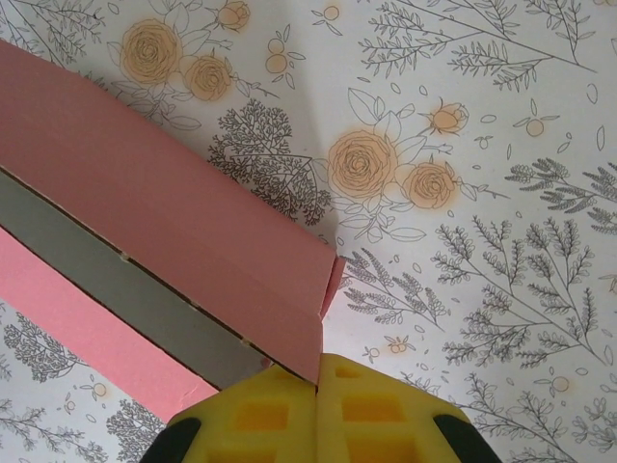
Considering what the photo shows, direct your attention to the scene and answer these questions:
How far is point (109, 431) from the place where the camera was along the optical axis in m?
0.256

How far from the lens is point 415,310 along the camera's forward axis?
0.224 m

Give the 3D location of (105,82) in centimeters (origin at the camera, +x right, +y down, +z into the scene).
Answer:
(-13.0, -9.4, 23.6)

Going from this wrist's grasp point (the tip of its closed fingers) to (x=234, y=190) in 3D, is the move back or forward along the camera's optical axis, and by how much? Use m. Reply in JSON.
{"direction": "forward", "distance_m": 0.114}

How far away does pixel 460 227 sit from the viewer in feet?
0.713

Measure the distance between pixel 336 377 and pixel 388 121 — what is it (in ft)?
0.566

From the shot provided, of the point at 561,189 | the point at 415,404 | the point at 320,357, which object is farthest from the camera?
the point at 561,189

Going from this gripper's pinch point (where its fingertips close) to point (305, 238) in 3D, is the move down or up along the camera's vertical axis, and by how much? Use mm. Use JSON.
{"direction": "up", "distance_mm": 31}

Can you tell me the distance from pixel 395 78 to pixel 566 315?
0.551 feet

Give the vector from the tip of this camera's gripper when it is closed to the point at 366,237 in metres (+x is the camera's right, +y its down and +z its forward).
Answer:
(0.032, -0.032, 0.131)

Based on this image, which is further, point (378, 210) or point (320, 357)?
point (378, 210)

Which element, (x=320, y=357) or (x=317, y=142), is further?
(x=317, y=142)

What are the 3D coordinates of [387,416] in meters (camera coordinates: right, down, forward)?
(0.015, 0.035, 0.072)

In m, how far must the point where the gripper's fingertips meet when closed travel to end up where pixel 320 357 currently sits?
0.008

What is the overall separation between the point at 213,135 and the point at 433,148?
0.131 metres

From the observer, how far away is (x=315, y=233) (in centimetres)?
22.7

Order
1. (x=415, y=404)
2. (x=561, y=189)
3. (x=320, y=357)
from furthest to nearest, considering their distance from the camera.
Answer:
1. (x=561, y=189)
2. (x=320, y=357)
3. (x=415, y=404)

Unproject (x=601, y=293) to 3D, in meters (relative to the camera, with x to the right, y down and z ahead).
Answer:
(0.164, 0.035, 0.211)

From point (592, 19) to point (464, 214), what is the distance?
0.402 feet

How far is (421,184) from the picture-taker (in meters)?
0.218

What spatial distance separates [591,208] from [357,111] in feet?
0.467

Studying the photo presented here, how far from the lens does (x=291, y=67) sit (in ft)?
0.727

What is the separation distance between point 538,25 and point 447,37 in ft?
0.158

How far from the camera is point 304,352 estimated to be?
0.090m

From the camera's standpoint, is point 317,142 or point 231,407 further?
point 317,142

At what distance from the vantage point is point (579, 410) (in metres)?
0.218

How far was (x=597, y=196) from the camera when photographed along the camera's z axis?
207 millimetres
